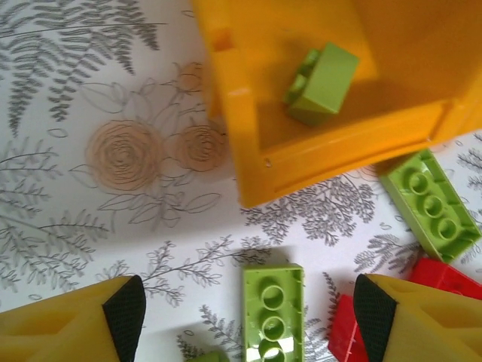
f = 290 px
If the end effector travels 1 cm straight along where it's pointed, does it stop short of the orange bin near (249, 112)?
Yes.
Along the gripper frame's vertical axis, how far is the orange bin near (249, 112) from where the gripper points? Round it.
5 cm up.
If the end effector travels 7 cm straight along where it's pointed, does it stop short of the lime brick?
No.
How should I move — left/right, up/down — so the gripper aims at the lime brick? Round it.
1 cm right and 6 cm down.
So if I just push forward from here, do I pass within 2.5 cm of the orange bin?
No.
